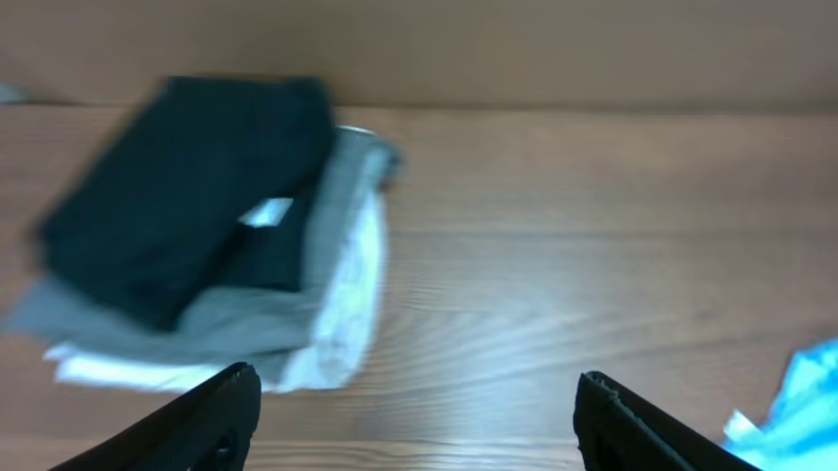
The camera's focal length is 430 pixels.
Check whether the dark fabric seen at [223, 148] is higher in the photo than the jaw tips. yes
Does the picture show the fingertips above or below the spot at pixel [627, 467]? above
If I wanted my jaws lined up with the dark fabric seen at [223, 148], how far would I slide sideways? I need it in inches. 6.1 to the left
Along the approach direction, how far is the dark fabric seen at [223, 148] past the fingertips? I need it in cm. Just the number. 25.9
